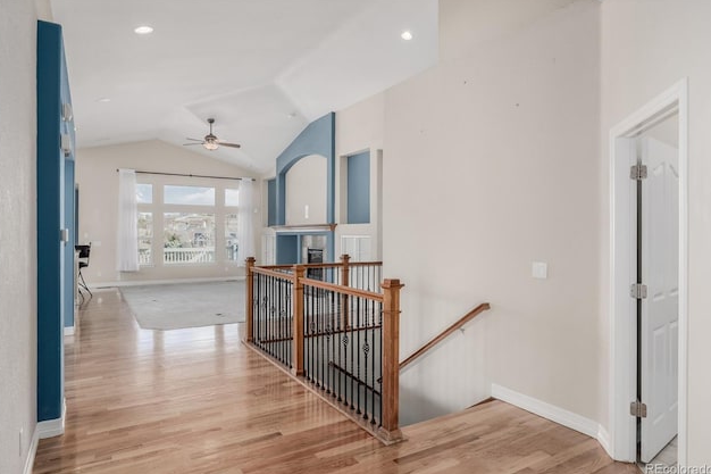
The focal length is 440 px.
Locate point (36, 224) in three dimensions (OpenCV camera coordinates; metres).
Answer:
(-1.96, -0.08, 2.69)

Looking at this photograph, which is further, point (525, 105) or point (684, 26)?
point (525, 105)

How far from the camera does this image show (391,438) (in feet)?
9.12

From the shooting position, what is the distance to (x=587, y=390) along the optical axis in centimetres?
295

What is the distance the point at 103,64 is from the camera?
511 centimetres

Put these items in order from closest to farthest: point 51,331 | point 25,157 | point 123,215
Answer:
point 25,157 → point 51,331 → point 123,215

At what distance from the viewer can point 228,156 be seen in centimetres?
1178

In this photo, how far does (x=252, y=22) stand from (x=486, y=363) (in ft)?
14.0

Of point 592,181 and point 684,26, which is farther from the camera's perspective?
point 592,181

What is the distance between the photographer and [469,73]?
149 inches

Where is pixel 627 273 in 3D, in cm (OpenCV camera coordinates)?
(163, 22, 262)

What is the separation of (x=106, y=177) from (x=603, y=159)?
11.1 meters

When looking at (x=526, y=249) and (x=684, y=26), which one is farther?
(x=526, y=249)

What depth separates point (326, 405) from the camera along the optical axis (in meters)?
3.41

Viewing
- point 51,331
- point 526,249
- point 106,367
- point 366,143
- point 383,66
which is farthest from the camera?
point 366,143

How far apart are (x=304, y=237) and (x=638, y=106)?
9080 mm

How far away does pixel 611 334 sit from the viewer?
105 inches

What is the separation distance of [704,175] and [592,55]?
5.30 ft

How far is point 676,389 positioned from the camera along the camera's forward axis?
286 cm

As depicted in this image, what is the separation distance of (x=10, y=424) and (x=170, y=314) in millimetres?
5521

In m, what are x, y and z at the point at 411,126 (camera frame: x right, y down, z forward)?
(0.57, -1.12, 4.47)

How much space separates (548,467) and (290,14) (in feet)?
15.9

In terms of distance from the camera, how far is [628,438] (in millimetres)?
2615
